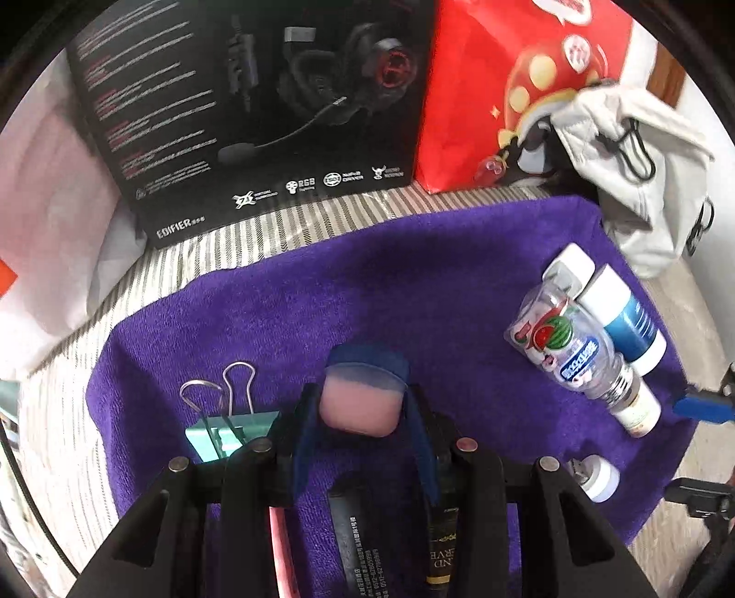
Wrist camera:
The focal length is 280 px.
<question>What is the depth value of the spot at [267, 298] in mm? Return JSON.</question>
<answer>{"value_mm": 126}</answer>
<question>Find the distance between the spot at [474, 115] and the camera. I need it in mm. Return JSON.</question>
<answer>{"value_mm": 143}</answer>
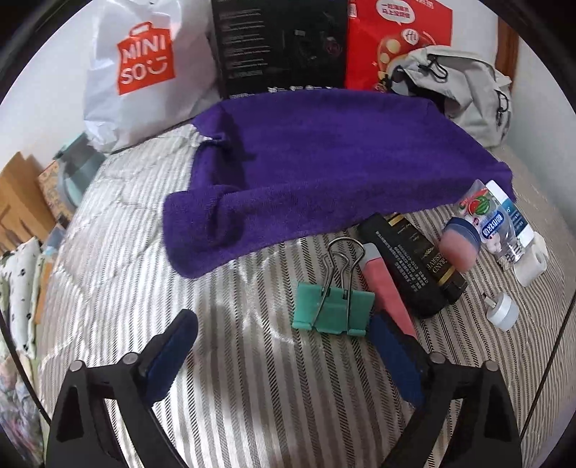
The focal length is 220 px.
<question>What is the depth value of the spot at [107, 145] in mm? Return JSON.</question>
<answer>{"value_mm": 243}</answer>
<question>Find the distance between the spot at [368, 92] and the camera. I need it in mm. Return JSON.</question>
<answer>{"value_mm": 250}</answer>
